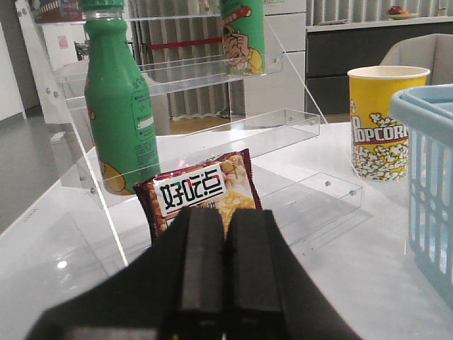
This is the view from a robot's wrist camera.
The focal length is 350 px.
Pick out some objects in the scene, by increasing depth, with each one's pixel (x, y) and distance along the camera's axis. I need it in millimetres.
light blue plastic basket: [427, 111], 292 mm
green bottle: [117, 97], 346 mm
brown snack packet: [224, 183], 387 mm
green chip can: [243, 40], 515 mm
yellow popcorn bucket: [380, 143], 560 mm
beige chair: [434, 52], 1499 mm

